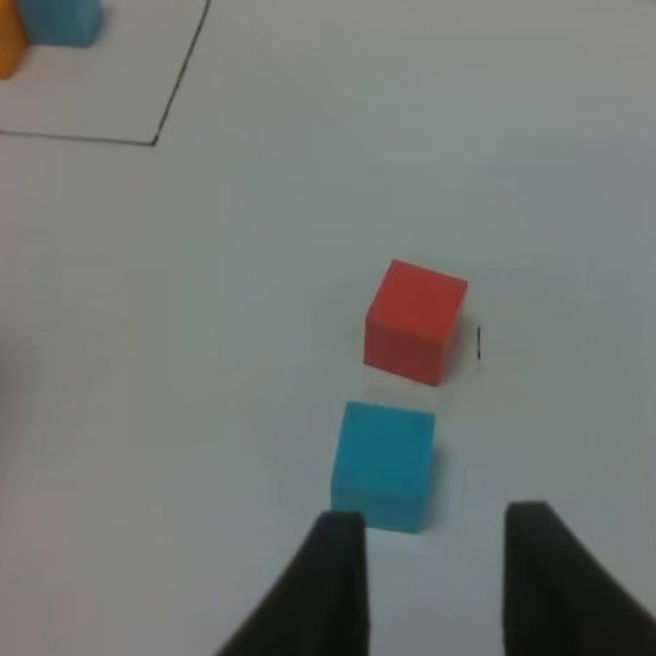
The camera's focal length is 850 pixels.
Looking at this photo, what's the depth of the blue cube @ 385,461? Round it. ~36 cm
